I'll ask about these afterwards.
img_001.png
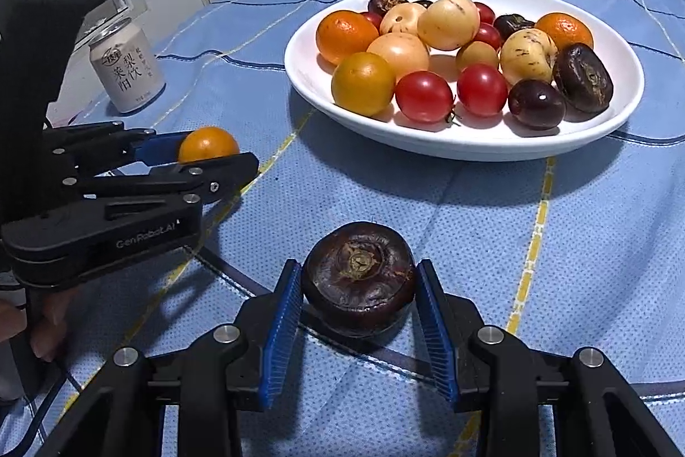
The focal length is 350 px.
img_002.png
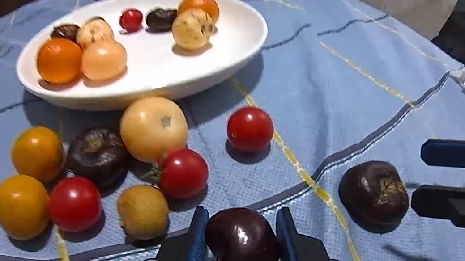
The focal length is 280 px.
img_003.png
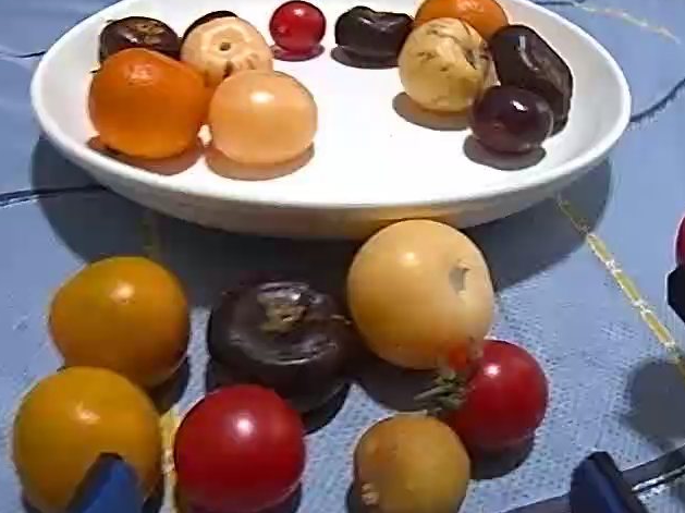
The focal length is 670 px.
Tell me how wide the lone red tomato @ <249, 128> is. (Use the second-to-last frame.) approximately 3.0 centimetres
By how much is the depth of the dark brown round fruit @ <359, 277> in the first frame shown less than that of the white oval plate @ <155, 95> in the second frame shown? 5.1 centimetres
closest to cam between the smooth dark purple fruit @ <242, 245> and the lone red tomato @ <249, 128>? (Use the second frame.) the smooth dark purple fruit
